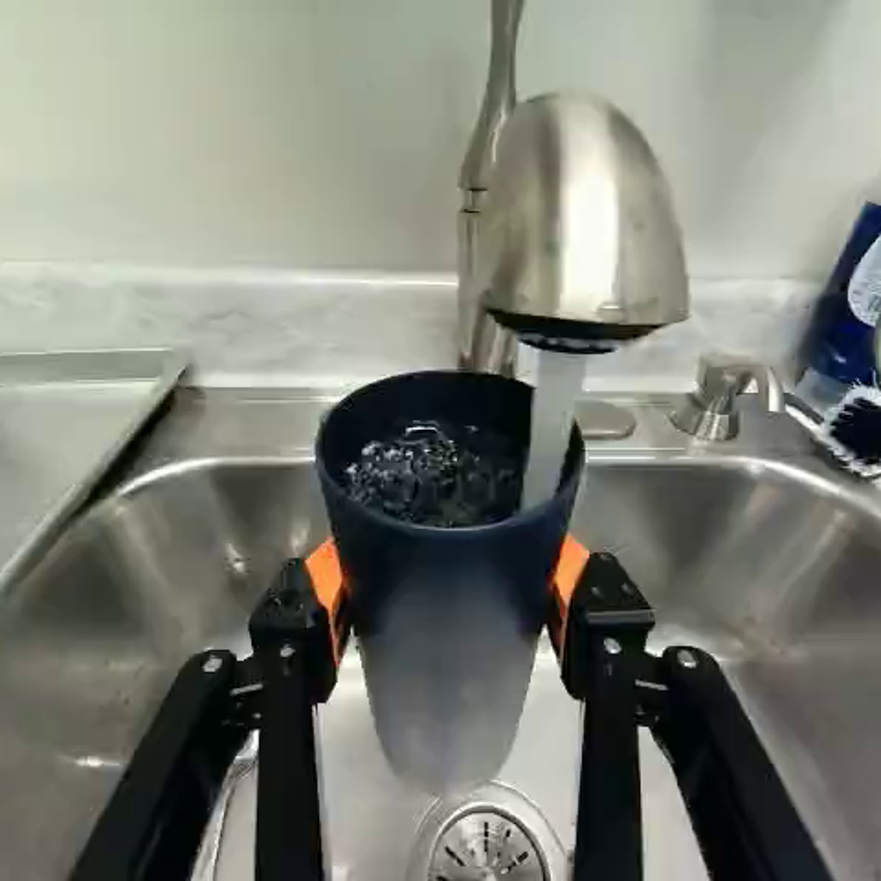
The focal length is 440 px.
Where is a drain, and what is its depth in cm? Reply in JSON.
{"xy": [487, 850], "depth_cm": 31.4}
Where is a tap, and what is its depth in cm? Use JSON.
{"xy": [584, 221], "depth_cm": 9.7}
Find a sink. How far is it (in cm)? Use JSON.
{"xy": [758, 524], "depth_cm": 35.3}
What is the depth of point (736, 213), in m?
0.379
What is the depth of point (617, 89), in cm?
32.5
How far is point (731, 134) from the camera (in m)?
0.345
